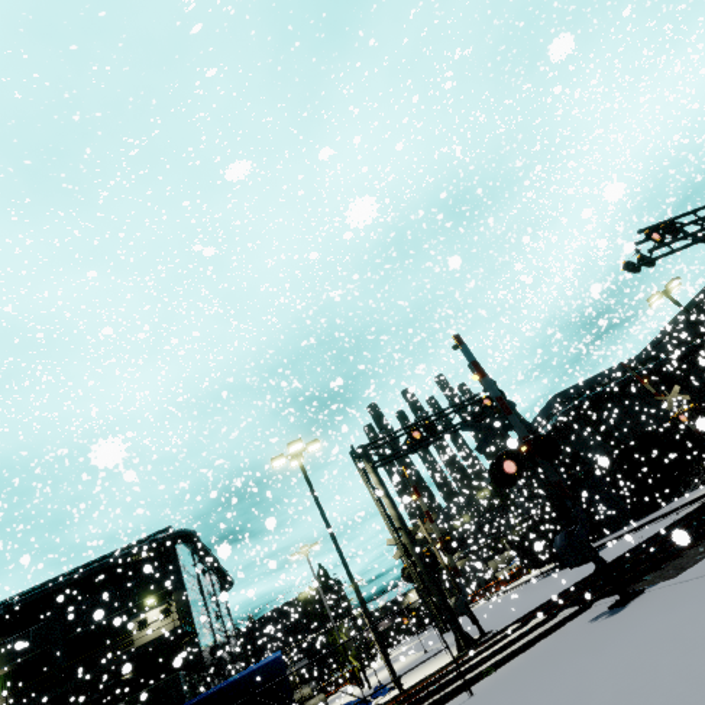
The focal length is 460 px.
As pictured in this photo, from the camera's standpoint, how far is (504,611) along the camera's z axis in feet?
103

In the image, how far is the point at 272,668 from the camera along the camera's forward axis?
707 inches

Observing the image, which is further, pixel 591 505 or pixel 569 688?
pixel 591 505

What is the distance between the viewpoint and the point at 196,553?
38470 millimetres

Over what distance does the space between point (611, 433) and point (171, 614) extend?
120 feet

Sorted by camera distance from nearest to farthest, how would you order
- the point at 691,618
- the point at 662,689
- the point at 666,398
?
the point at 662,689 < the point at 691,618 < the point at 666,398

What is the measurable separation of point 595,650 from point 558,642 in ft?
9.20

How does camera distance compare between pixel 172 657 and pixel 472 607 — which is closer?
pixel 172 657

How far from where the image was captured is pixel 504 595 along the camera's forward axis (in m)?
51.6

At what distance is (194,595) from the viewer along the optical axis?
3708cm

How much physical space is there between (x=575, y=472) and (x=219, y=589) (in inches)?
1546

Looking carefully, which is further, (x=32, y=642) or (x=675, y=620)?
(x=32, y=642)

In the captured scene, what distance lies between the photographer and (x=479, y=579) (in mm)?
84113

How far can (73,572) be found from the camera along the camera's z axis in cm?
3364

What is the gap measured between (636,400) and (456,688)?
38.4 meters

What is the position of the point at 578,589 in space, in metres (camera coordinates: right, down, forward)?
(7.65, 8.04, 16.97)

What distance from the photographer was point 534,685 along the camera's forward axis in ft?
27.5

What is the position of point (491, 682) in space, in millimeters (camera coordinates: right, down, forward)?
(2914, 6998, 10627)

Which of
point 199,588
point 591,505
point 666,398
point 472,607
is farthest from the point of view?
point 472,607

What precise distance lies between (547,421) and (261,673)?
3496cm

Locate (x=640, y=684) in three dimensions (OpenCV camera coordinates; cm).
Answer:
(325, 375, 577)

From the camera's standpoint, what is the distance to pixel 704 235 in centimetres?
2002

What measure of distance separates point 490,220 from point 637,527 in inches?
1141
